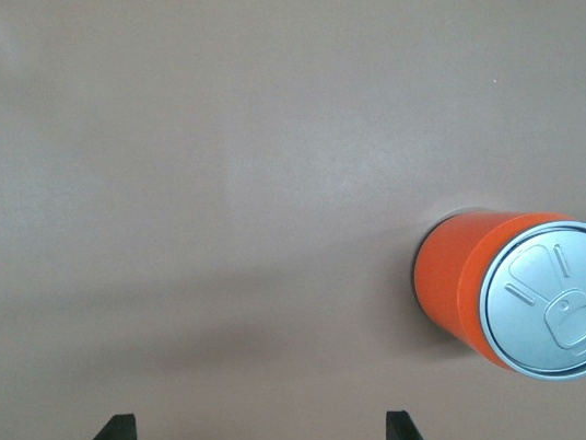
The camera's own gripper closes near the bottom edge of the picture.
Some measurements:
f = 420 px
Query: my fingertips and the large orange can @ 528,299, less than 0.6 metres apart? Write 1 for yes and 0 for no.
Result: 1
